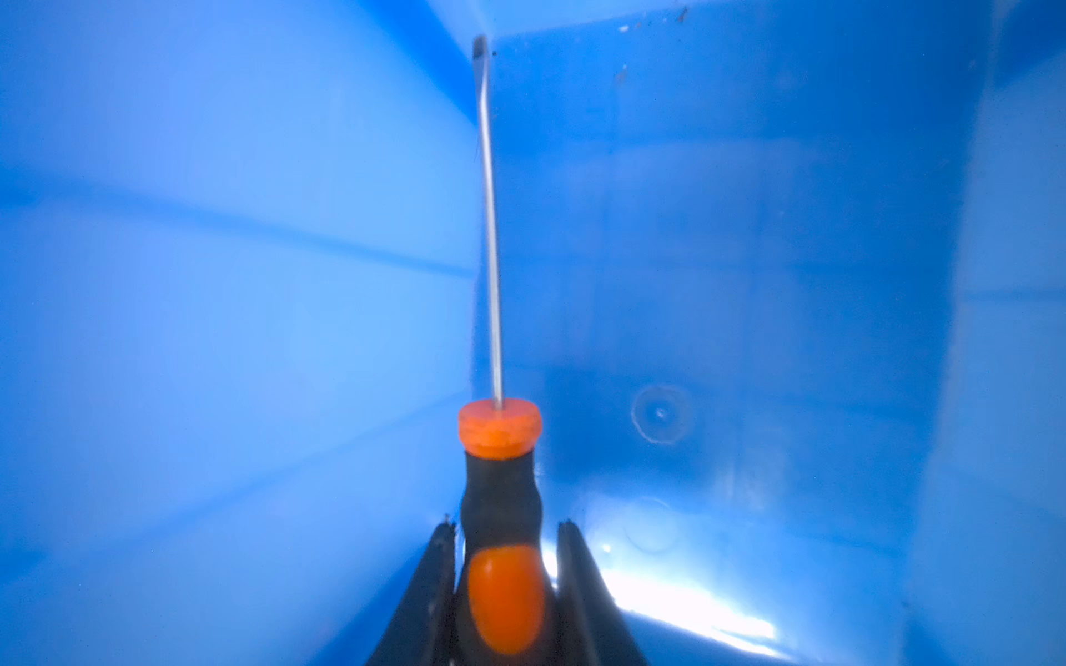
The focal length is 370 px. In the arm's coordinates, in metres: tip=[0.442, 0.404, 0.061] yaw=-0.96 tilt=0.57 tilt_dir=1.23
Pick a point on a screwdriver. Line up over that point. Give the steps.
Screwdriver: pixel (505, 600)
Spot straight below the gripper: (546, 485)
Error right in the image ≈ 0.009 m, after correcting for the viewing angle (in raw pixels, the point is left of the landing spot)
Error up in the image ≈ 0.006 m, after correcting for the viewing angle (in raw pixels, the point is below the landing spot)
Image right, in the arm's axes = (cos(yaw), sin(yaw)) = (cos(-0.96), sin(-0.96)) = (0.574, -0.819)
Image up, in the arm's axes = (-sin(yaw), cos(yaw)) = (0.819, 0.574)
Move = error right * image right + error up * image up = 0.009 * (0.574, -0.819) + 0.006 * (0.819, 0.574) = (0.010, -0.004) m
Target = tip + move = (0.442, 0.404) + (0.010, -0.004) = (0.452, 0.400) m
Distance to move = sqrt(0.010^2 + (-0.004)^2) = 0.011 m
Lined up before moving (within 0.02 m)? 0.011 < 0.02, so yes
